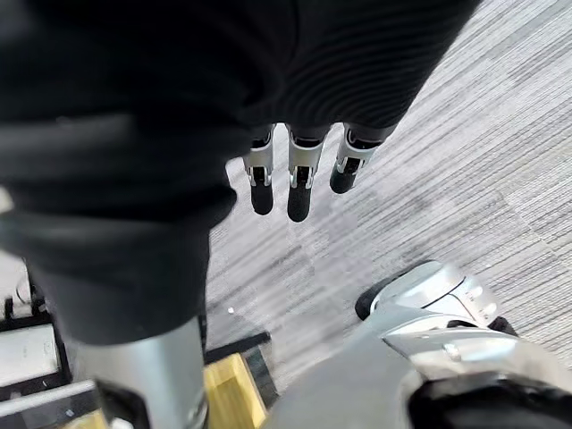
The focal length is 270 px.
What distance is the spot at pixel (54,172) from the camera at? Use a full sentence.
Along the camera's viewing axis, the spot at pixel (54,172) is 3.7 centimeters out.
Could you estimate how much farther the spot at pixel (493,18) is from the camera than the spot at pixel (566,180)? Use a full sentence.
The spot at pixel (493,18) is more remote from the camera than the spot at pixel (566,180) by 7.3 centimeters.
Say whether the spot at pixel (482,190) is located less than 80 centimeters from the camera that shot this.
yes
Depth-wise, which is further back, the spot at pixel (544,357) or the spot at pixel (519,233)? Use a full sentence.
Comparing the spot at pixel (544,357) with the spot at pixel (519,233), the object at greater depth is the spot at pixel (519,233).
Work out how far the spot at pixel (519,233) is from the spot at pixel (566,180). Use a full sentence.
The distance separating the spot at pixel (519,233) and the spot at pixel (566,180) is roughly 11.1 centimeters.
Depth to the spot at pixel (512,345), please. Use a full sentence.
In camera coordinates, the spot at pixel (512,345) has a depth of 14.2 centimeters.
